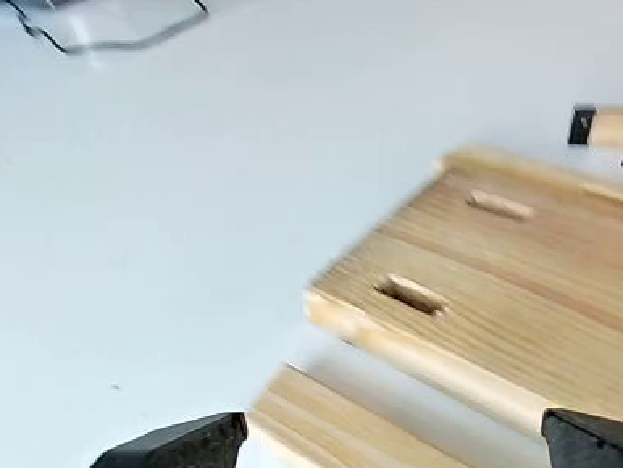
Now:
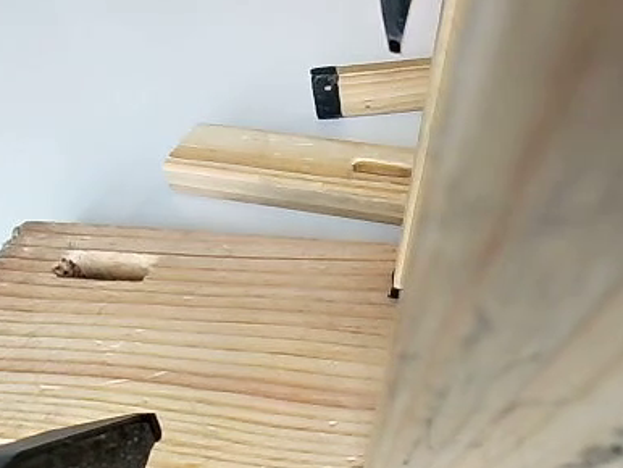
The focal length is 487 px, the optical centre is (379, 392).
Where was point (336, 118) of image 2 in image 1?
[582, 147]
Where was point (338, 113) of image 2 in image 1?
[584, 143]
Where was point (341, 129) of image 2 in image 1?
[579, 156]
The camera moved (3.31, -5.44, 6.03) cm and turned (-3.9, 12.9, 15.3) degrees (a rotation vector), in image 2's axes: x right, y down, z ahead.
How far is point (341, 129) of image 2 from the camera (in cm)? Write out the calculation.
In image 1: (579, 156)
Lens distortion: small
With the camera's turn undone = (579, 156) rotated by (3.9, -12.9, -15.3) degrees = (395, 97)
Shift in x = 395 - 341 = 54 px
Pixels from centre = 395 - 379 = 16 px
Depth = (focal length * move right - pixels from centre * move ahead) / shift = (487 * 3.31 - 16 * 6.03) / 54 = (1611.97 - 96.48) / 54 = 1515.49 / 54 = 28.1 cm
